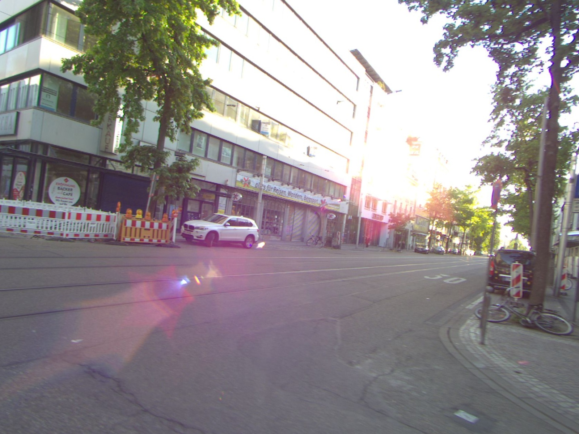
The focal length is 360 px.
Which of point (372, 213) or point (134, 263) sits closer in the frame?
point (134, 263)

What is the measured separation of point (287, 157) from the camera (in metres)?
31.5

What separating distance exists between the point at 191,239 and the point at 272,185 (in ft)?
42.2

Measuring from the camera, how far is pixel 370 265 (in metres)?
18.9

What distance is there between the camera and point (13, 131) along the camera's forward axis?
16638 millimetres

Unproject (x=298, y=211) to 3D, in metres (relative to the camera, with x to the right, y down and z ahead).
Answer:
(0.89, -0.52, 34.93)

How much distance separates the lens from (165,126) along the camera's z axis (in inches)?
659

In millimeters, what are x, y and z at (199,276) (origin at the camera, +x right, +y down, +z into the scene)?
(-2236, 1436, 8926)

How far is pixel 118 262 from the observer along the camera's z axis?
9.46m

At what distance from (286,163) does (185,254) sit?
1933 cm

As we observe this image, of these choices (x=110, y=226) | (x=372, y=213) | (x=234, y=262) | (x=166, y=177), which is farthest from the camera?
(x=372, y=213)

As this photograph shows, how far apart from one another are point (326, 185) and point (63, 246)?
3012 cm

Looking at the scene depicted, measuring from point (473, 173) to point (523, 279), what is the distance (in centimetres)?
1269

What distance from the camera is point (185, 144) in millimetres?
23450

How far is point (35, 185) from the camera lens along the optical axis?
1670cm

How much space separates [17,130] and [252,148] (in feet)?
48.3

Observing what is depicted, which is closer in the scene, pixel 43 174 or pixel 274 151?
pixel 43 174

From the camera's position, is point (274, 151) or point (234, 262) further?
point (274, 151)

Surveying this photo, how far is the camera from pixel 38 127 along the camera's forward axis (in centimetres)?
1613

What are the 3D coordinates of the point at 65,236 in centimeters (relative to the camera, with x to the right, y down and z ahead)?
(-801, 67, 1289)

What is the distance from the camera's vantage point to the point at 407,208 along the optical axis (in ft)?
203

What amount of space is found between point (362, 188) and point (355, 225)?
5.26m

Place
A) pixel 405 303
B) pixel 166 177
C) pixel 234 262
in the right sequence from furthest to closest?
1. pixel 166 177
2. pixel 234 262
3. pixel 405 303
